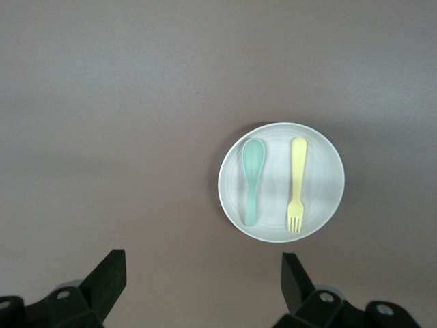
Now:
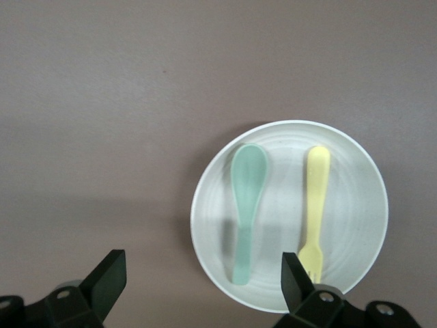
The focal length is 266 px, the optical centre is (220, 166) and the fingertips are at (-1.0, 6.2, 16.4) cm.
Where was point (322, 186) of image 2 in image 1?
[302, 163]
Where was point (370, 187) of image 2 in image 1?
[333, 163]
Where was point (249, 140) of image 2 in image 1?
[253, 135]
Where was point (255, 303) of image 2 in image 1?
[260, 236]
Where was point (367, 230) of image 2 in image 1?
[332, 191]
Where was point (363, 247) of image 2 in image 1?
[330, 201]
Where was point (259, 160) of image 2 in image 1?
[260, 148]
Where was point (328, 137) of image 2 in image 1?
[304, 131]
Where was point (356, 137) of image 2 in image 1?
[323, 131]
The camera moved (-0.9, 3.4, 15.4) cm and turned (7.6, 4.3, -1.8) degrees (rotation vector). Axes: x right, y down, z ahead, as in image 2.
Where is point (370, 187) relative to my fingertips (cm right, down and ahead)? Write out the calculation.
Match in image 1: (333, 163)
Lens distortion: small
With the camera's turn undone = (333, 163) rotated by (-7.6, -4.3, 1.8) degrees = (310, 201)
Disparity in x = 310 − 370 = -60 px
Pixels from centre = 310 − 220 = 90 px
Depth = (focal length × move right − pixels from centre × move ahead) / disparity = (266 × (-0.9) − 90 × 15.4) / (-60) = (-239.4 − 1386) / (-60) = -1625.4 / (-60) = 27.1 cm
Right of the camera ≈ 15.4 cm
Down from the camera ≈ 2.1 cm
From the fingertips = (right, down, depth) − fingertips = (15.4, 2.1, 27.1) − (-1.0, 6.2, 16.4) = (16.4, -4.1, 10.7) cm
If I closed now, would that point be between the fingertips? no
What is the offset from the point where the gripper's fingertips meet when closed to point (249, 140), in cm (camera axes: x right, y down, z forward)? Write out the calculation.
Match in image 1: (253, 135)
Lens distortion: small
With the camera's turn undone = (253, 135) rotated by (-7.6, -4.3, 1.8) degrees = (233, 171)
Disparity in y = 171 − 140 = 31 px
Pixels from centre = 171 − 166 = 5 px
Depth = (focal length × move down − pixels from centre × move ahead) / disparity = (266 × 3.4 − 5 × 15.4) / 31 = (904.4 − 77) / 31 = 827.4 / 31 = 26.7 cm
Right of the camera = (x − centre x) × depth / focal length = (249 − 220) × 26.7 / 266 = 2.9 cm
Down from the camera = (y − centre y) × depth / focal length = (140 − 166) × 26.7 / 266 = -2.6 cm
From the fingertips = (right, down, depth) − fingertips = (2.9, -2.6, 26.7) − (-1.0, 6.2, 16.4) = (3.9, -8.8, 10.3) cm
If I closed now, would that point be between the fingertips? no
